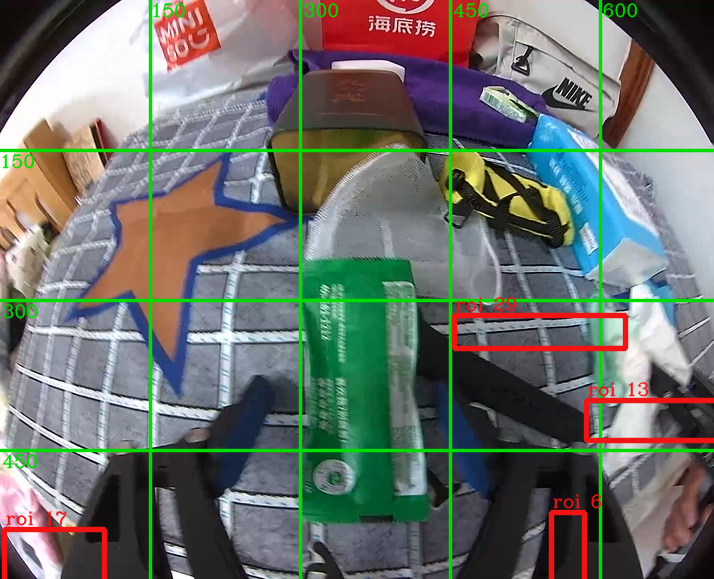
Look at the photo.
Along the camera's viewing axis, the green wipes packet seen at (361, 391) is 9 centimetres out.
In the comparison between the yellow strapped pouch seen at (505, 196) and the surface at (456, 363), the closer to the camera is the surface at (456, 363).
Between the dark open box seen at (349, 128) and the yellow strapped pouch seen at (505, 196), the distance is 10 centimetres.
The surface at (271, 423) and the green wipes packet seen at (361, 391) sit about 5 centimetres from each other.
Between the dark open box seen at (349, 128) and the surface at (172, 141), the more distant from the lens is the surface at (172, 141).
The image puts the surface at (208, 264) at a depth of 14 centimetres.
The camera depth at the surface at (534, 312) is 14 centimetres.
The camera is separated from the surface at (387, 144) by 11 centimetres.
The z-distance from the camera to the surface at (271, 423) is 11 centimetres.
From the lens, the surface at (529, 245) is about 16 centimetres away.
